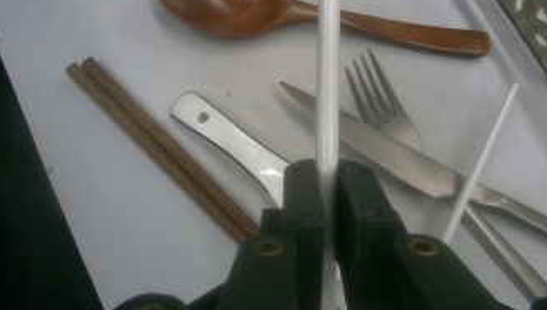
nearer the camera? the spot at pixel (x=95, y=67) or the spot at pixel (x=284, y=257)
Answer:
The spot at pixel (x=284, y=257) is nearer.
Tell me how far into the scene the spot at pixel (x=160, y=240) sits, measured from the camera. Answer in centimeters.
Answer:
Roughly 18 centimetres from the viewpoint.
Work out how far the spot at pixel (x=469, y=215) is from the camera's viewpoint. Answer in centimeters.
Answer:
The camera is 18 centimetres from the spot at pixel (x=469, y=215).
